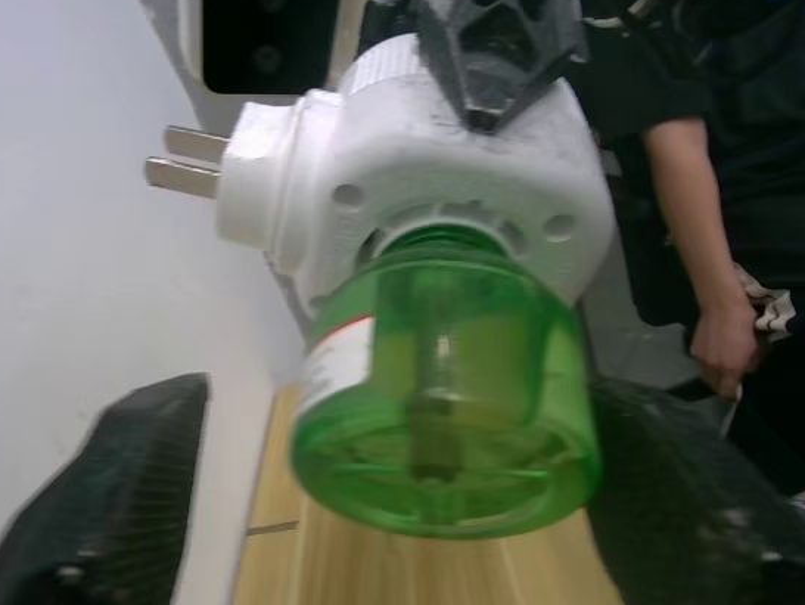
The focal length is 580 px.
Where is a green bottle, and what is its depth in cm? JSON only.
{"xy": [444, 425], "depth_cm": 7.3}
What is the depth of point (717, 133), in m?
0.859
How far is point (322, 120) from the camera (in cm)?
9.9
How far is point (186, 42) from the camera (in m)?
0.157
